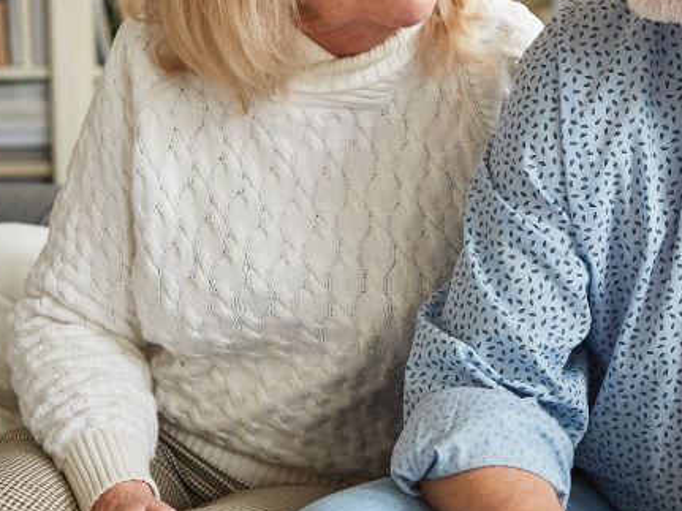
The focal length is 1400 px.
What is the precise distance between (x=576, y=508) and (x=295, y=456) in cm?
31

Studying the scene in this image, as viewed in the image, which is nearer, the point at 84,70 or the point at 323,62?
the point at 323,62

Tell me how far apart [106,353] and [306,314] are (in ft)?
0.68

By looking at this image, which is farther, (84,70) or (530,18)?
(84,70)

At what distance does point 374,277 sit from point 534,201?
227 millimetres

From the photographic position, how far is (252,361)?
1.37m

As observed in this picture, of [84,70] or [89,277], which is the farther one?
[84,70]

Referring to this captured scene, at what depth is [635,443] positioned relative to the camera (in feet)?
3.85

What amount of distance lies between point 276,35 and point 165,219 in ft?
0.68

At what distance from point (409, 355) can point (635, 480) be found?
23cm

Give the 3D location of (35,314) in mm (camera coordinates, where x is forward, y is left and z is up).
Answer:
(1427, 304, -58)

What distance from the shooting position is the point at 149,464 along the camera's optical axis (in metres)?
1.37

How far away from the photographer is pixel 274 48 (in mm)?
1354

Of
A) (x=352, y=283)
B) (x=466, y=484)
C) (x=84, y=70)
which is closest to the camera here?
(x=466, y=484)

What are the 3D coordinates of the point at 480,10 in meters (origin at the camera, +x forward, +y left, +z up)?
(1.44, -0.14, 0.25)

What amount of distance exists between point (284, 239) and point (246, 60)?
175 millimetres

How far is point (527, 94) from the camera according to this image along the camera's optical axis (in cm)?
119

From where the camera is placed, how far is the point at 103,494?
1.24 m

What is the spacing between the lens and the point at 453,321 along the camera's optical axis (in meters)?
1.16

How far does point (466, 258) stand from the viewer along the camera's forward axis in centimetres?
118

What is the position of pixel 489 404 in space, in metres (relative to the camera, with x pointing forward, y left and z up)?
(1.08, -0.12, -0.12)

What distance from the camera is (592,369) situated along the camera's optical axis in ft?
4.03

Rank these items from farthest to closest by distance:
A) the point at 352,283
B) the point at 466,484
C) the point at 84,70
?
the point at 84,70 → the point at 352,283 → the point at 466,484
